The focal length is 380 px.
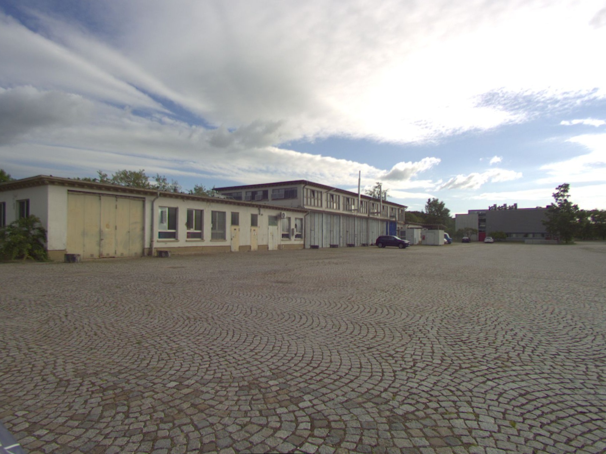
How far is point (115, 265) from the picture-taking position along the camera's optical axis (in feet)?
57.2

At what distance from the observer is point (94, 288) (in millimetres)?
9660

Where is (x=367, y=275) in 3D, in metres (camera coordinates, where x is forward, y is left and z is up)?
(13.45, -2.26, -1.67)

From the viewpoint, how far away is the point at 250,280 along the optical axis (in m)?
11.5

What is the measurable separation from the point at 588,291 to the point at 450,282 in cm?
325

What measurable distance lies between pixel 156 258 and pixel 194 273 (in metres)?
10.2

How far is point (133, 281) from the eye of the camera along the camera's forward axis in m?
11.3

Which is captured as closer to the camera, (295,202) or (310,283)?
(310,283)

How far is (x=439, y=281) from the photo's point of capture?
11.8 meters

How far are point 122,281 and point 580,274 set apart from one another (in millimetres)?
17493

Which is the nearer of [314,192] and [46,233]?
[46,233]

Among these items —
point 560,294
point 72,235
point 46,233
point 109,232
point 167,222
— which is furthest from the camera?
point 167,222

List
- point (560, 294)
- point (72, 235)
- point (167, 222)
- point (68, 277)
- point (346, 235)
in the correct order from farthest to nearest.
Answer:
1. point (346, 235)
2. point (167, 222)
3. point (72, 235)
4. point (68, 277)
5. point (560, 294)

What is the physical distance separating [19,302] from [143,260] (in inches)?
561

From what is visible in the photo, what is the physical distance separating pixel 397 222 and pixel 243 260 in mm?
53348

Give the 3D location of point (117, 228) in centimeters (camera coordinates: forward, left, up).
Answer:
(2202, 1108, -9)

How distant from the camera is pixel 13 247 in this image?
1796 centimetres

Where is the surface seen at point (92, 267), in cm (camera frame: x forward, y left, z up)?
(1588, 910, -172)

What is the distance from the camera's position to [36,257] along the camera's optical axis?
18.2m

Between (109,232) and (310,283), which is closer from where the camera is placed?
(310,283)

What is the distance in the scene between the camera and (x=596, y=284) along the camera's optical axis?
12.3 metres

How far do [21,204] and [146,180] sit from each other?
58.8 m

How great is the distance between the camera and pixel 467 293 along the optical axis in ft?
30.2
